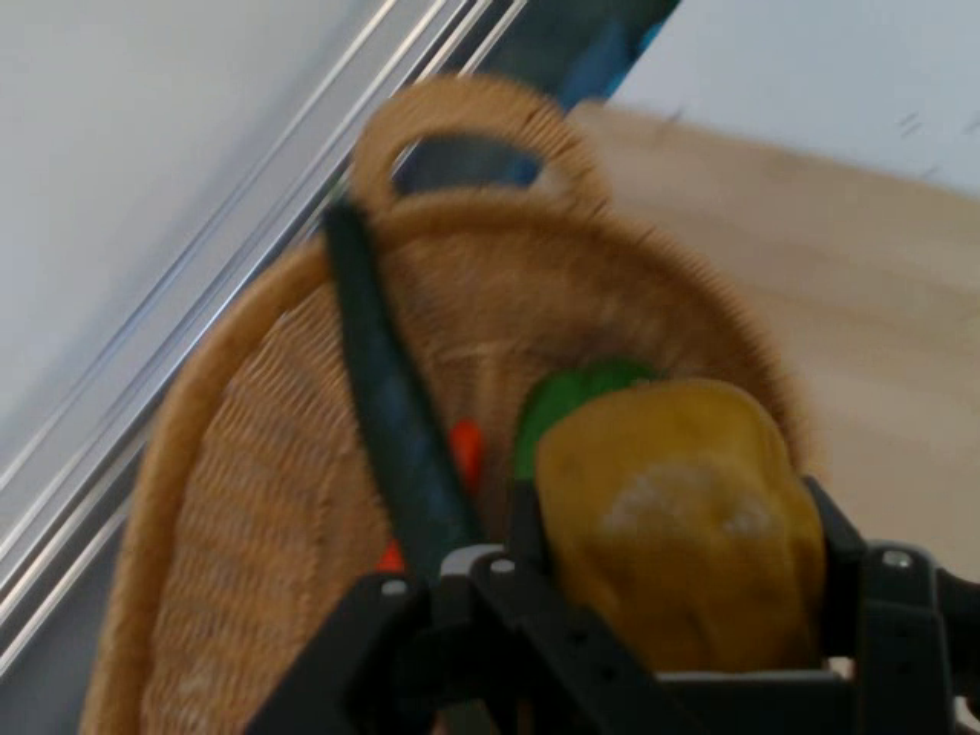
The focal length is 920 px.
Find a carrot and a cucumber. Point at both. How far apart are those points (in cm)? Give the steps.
Carrot: at (469, 450), depth ≈ 40.1 cm
Cucumber: at (398, 415), depth ≈ 38.1 cm
Difference across the image ≈ 3.3 cm
Depth difference = 40.1 − 38.1 = 2.0 cm
Total distance = √(difference across the image² + depth difference²) = √(3.3² + 2.0²) = 3.9 cm
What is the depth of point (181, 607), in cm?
38.4
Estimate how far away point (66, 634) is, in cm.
46.5
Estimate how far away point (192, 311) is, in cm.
49.8
